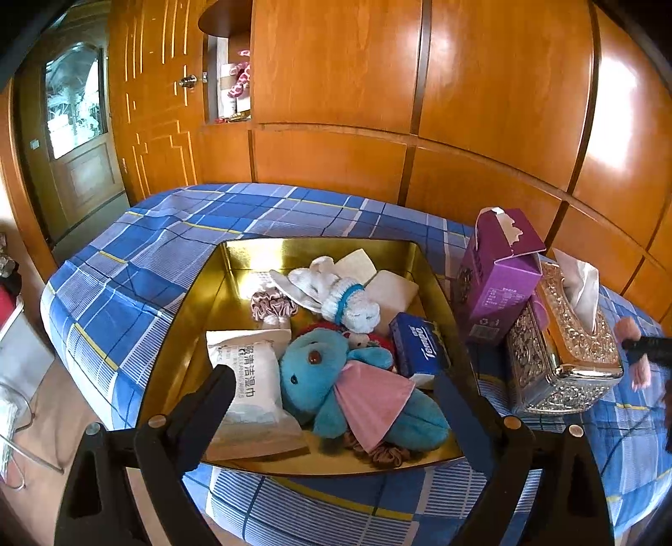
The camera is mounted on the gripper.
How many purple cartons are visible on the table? One
Where along the depth axis is the blue tissue pack at pixel x=420, y=345, counting from the camera? (in millimeters) Somewhere near 229 millimetres.
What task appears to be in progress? Sorting or picking up assorted items from a tray
Seen from the camera, which is farther off, the spot at pixel x=372, y=400 or the gold tray at pixel x=202, y=303? It's the gold tray.
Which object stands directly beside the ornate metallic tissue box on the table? The purple carton
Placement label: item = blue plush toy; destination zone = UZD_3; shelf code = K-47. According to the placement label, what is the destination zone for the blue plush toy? UZD_3
Depth reading at the spot at x=281, y=269? (in millimeters) 361 millimetres or so.
